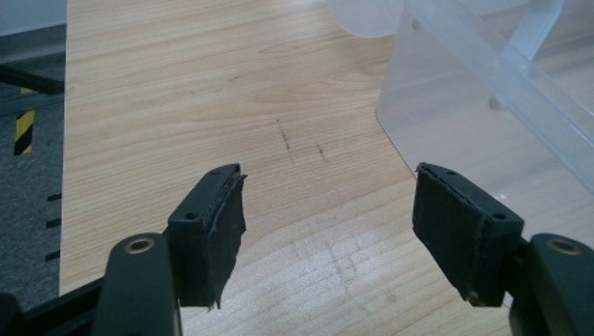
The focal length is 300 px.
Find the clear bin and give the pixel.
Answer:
(505,90)

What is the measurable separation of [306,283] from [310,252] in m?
0.017

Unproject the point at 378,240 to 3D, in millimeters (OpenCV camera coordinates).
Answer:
(49, 43, 180)

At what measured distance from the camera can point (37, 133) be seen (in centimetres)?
95.4

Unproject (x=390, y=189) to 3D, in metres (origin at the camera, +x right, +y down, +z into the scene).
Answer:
(0.061, 0.015, 0.197)

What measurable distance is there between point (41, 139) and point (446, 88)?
1.181 meters

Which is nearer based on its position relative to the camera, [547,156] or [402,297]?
[547,156]

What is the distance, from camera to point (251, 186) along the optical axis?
0.651 ft

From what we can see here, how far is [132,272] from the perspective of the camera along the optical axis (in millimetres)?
58

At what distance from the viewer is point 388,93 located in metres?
0.205

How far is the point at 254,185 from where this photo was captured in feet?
0.652

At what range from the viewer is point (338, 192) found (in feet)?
0.644

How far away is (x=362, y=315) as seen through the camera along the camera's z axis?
15.8 cm

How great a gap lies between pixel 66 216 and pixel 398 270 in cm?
20.1

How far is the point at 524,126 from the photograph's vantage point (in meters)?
0.118

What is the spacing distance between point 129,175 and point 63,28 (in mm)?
1330

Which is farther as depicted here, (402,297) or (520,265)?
(402,297)

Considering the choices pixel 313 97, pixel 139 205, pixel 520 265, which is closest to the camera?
pixel 520 265
